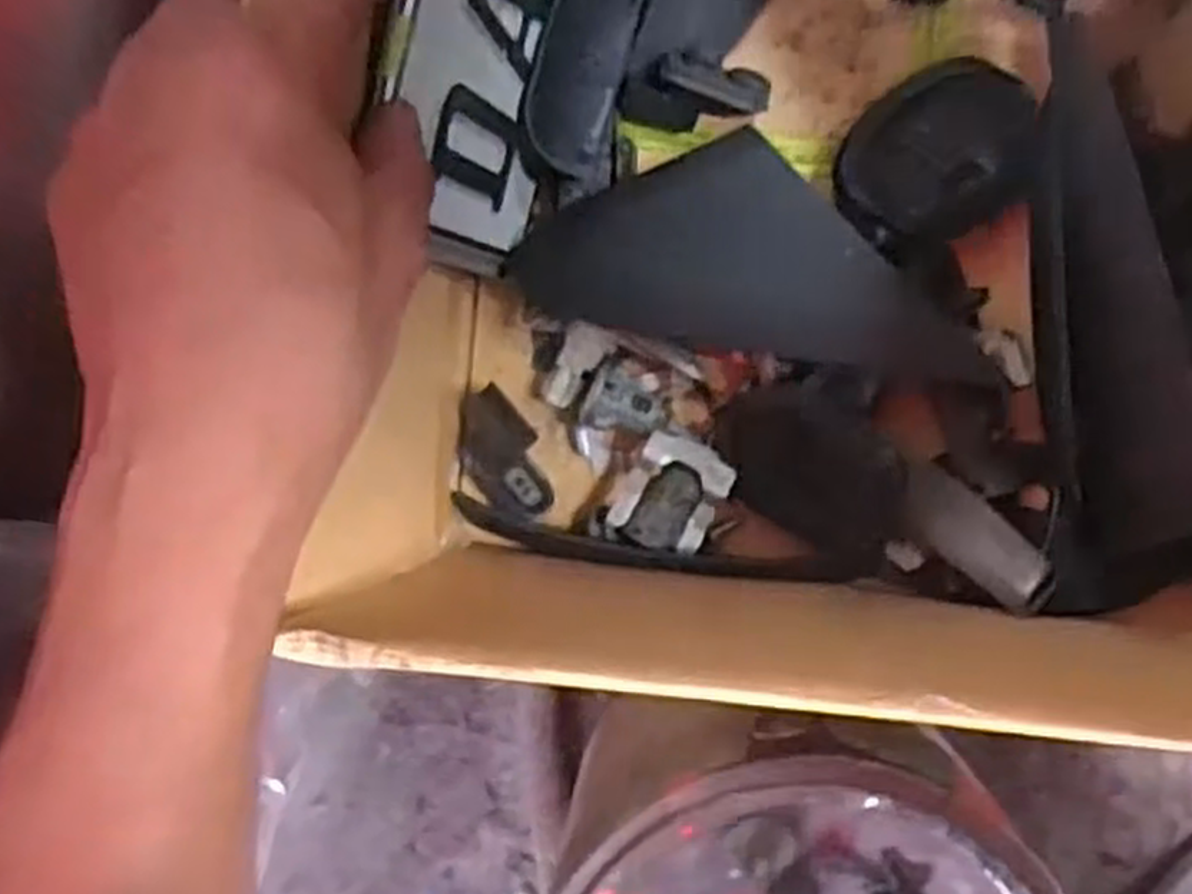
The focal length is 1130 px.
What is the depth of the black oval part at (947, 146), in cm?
44.0
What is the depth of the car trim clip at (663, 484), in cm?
44.6
